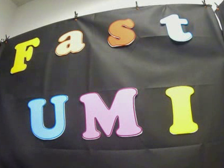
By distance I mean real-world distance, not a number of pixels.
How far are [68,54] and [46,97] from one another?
0.386m

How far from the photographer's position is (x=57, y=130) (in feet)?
3.306

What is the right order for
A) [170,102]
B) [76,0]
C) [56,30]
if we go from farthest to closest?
[76,0] > [56,30] > [170,102]

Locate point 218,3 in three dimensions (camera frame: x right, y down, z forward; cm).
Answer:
(90.9, -90.4, 121.3)

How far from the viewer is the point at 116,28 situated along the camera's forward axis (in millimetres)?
1240

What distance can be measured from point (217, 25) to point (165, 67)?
0.569m

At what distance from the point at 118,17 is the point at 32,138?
3.911ft

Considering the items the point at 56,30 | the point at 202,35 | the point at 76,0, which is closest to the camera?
the point at 202,35

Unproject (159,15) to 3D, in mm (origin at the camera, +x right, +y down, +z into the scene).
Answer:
(332, -620, 1209)

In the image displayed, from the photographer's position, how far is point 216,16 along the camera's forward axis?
1037 millimetres

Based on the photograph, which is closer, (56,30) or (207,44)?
(207,44)

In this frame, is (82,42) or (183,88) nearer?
(183,88)

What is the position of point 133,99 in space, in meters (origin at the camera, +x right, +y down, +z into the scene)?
(0.118, 0.099, 0.942)

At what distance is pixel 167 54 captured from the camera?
3.340 ft

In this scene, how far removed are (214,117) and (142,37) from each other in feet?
2.487

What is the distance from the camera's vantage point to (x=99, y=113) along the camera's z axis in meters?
0.966

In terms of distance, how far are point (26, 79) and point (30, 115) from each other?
0.342 meters

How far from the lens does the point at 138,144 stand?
836 mm

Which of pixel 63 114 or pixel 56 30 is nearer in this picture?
pixel 63 114

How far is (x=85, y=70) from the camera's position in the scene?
1134 mm

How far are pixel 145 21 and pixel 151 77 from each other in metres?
0.544

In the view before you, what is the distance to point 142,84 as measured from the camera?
0.967m

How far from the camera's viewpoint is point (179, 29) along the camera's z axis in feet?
3.587
